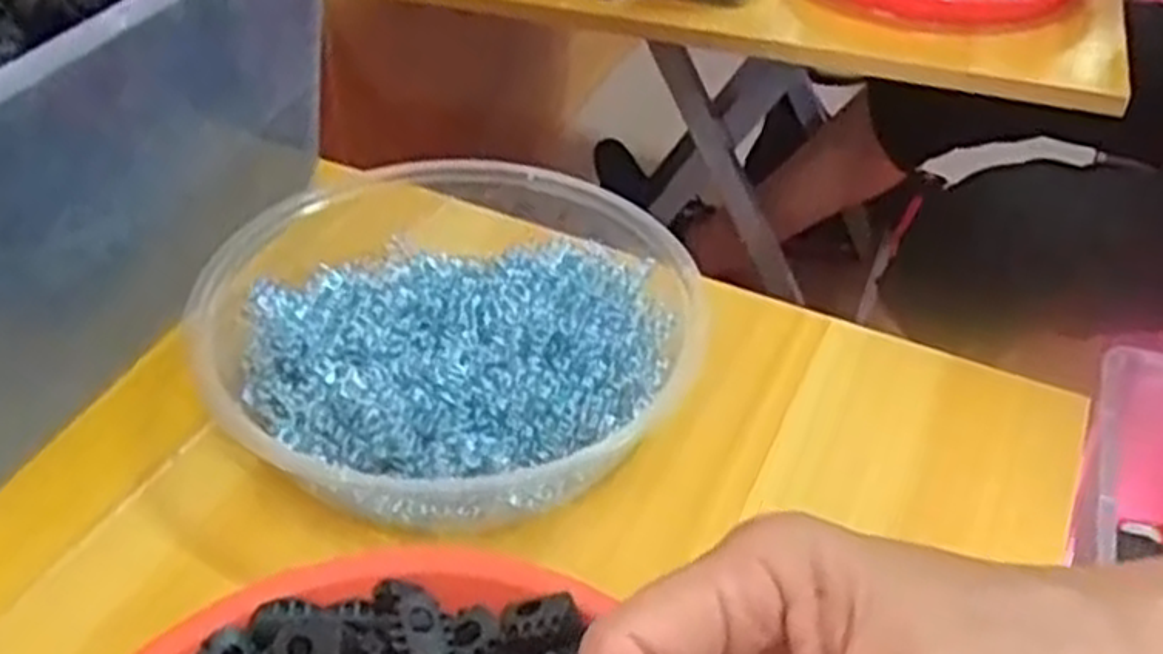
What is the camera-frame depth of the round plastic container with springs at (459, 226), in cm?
41.3
